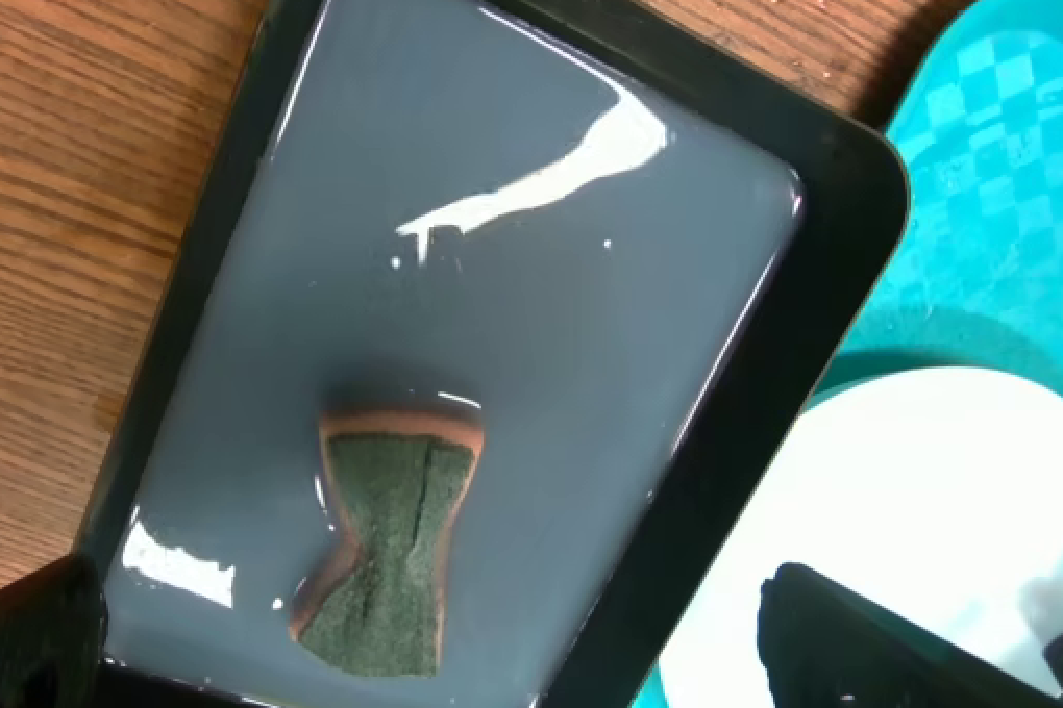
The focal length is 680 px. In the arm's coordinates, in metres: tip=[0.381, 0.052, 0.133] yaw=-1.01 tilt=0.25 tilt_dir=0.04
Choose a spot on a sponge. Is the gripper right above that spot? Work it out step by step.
Sponge: at (401, 454)
Going straight down, the gripper lands at: (381, 358)
Gap right in the image ≈ 0.005 m
Gap up in the image ≈ -0.024 m
Image right, in the arm's axes = (cos(yaw), sin(yaw)) = (cos(-1.01), sin(-1.01)) = (0.532, -0.847)
Image up, in the arm's axes = (-sin(yaw), cos(yaw)) = (0.847, 0.532)
Move = gap right · image right + gap up · image up = 0.005 · (0.532, -0.847) + (-0.024) · (0.847, 0.532) = (-0.018, -0.017) m
Target = tip + move = (0.381, 0.052) + (-0.018, -0.017) = (0.363, 0.035) m
Length of the move = √((-0.018)² + (-0.017)²) = 0.025 m
Lined up (within 0.02 m)? 0.025 ≥ 0.02, so no
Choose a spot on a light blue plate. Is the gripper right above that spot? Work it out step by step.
Light blue plate: at (984, 298)
Going straight down, the gripper lands at: (381, 358)
Gap right in the image ≈ 0.223 m
Gap up in the image ≈ 0.017 m
Image right, in the arm's axes = (cos(yaw), sin(yaw)) = (cos(-1.01), sin(-1.01)) = (0.532, -0.847)
Image up, in the arm's axes = (-sin(yaw), cos(yaw)) = (0.847, 0.532)
Move = gap right · image right + gap up · image up = 0.223 · (0.532, -0.847) + 0.017 · (0.847, 0.532) = (0.133, -0.180) m
Target = tip + move = (0.381, 0.052) + (0.133, -0.180) = (0.514, -0.128) m
Length of the move = √(0.133² + (-0.180)²) = 0.224 m
Lined up (within 0.02 m)? 0.224 ≥ 0.02, so no
